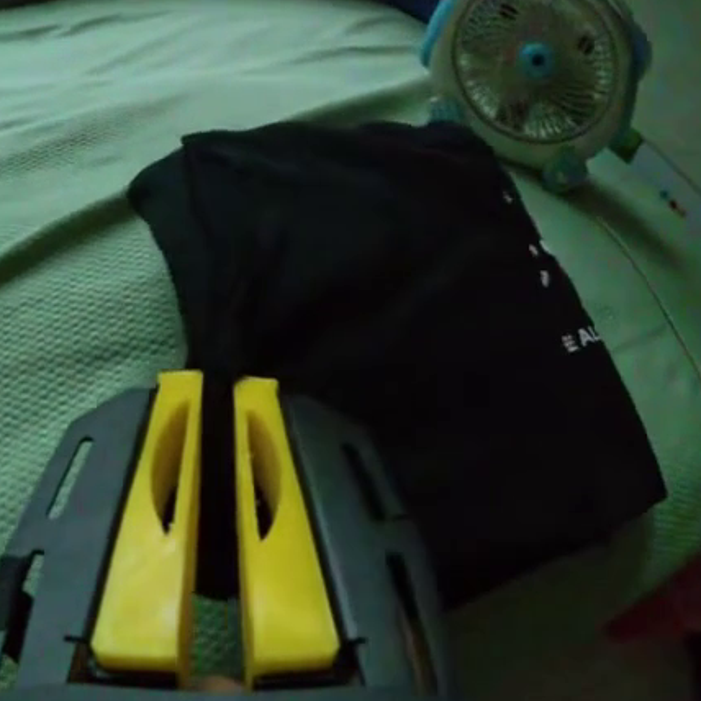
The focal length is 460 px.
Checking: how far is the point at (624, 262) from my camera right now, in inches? Approx. 24.6 in
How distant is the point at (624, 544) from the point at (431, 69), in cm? Approx. 67.5 cm
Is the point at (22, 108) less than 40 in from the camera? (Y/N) Y
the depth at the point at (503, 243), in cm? Approx. 41.3 cm
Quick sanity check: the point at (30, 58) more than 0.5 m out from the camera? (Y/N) Y
